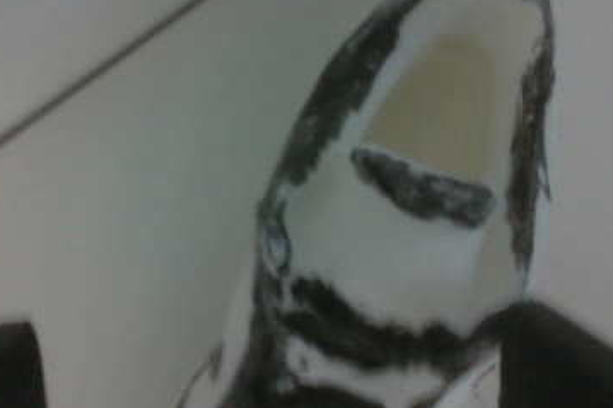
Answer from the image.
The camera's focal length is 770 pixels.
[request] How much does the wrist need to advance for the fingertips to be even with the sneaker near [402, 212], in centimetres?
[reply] 2.2 centimetres.
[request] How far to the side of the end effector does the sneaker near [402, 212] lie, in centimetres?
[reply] Right: 2.2 centimetres.
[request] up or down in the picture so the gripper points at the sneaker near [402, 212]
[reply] Up.
